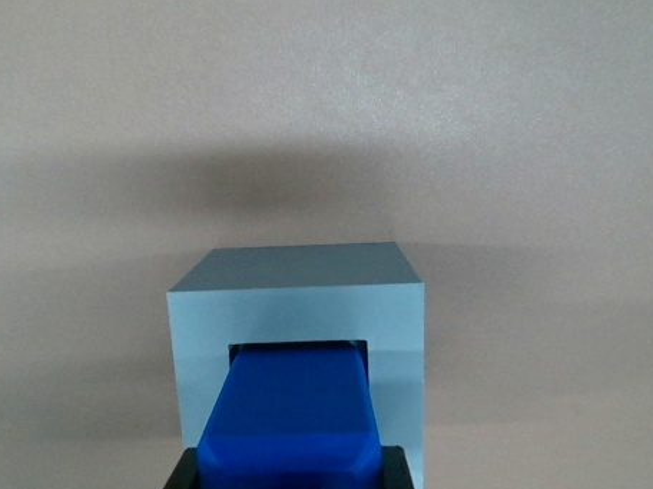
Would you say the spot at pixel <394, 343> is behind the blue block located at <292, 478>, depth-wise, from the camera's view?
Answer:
Yes.
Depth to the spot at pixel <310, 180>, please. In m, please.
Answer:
0.264 m.
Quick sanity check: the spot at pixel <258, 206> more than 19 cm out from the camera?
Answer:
Yes.
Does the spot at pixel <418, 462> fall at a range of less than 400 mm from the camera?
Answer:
Yes.
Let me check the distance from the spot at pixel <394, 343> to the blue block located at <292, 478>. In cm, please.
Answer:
7.5 cm.
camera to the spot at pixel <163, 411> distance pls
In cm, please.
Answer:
28.5 cm.
